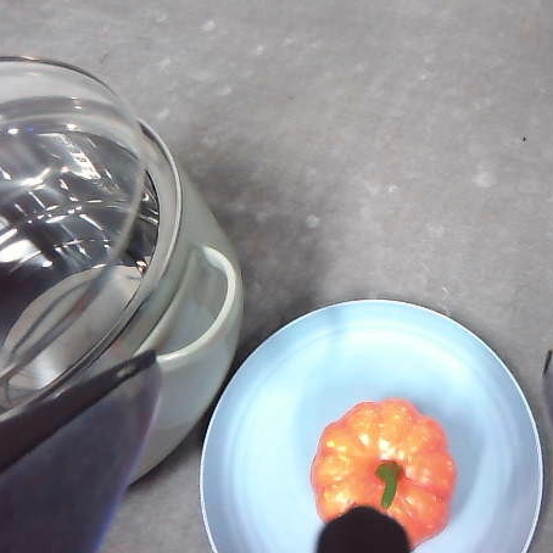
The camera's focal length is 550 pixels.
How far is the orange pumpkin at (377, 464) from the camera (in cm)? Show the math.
True size ≈ 7.4 cm
Edges: (317, 446), (453, 487)
Size in pixels = √((453 - 317)² + (487 - 446)²) = 142 px
Depth = focal length · true size / size in pixels = 550 · 7.4 / 142 = 28.7 cm
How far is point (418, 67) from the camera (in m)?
0.535
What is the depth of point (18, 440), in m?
0.084
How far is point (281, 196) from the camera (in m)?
0.469
